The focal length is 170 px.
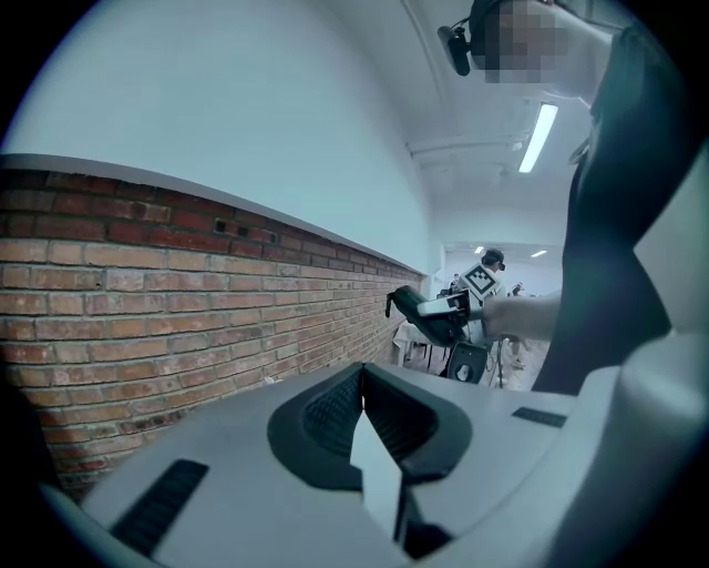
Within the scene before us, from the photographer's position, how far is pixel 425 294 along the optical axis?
3187 millimetres

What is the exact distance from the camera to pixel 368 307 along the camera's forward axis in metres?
1.304

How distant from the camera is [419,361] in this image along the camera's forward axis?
2427mm

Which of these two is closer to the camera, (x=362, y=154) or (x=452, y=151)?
(x=362, y=154)

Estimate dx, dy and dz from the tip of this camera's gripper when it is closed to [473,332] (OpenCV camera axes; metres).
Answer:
(0.227, 0.048, 0.183)

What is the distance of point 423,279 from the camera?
3222 millimetres

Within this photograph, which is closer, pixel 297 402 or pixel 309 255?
pixel 297 402

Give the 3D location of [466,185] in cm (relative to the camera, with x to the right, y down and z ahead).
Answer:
(222.2, -196.7, 276.7)

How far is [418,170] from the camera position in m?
2.089

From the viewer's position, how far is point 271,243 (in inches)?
22.98

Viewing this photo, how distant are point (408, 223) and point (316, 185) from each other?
1.326 metres

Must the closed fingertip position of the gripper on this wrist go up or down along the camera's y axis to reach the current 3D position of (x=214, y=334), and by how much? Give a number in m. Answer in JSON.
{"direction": "down", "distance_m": 0.110}

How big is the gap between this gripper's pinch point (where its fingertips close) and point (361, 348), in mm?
1227

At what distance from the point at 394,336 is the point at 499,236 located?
106.54 inches

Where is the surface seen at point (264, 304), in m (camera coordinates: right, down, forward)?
(-0.348, 0.083, 0.573)

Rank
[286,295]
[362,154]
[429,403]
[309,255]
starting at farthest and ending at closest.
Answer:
[362,154], [309,255], [286,295], [429,403]

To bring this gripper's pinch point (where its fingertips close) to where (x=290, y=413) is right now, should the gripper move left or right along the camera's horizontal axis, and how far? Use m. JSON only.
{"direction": "left", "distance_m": 0.035}

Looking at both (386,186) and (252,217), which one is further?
(386,186)

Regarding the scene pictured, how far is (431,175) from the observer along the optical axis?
2.526 meters

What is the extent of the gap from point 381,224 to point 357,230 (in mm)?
322

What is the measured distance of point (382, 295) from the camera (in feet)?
5.039

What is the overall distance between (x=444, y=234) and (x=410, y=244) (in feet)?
5.811

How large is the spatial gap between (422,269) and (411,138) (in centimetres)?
182.4

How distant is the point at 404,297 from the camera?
0.354m

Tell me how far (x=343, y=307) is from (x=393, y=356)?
1396 millimetres

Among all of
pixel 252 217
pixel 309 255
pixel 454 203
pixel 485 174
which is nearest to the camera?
pixel 252 217

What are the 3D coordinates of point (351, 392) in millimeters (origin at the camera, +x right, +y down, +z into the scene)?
(-4, 66, 90)
